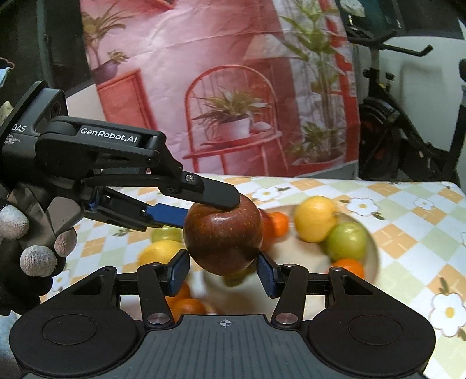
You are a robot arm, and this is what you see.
Prompt: If the gripper drifted off the dark apple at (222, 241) and ended up over the lemon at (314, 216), which way did it drift, left or right?
Response: right

Prompt: To retreat from the lemon, should a gripper at the image's centre head left or right in the picture?
Response: left

Prompt: Does `assert z(the dark apple) >= z(the lemon)` pass, with z the distance along the camera's optical axis?
Response: no

Prompt: If the camera's near clipping plane were pushed steadily outward, which of the dark apple or the lemon would get clipped first?
Response: the dark apple

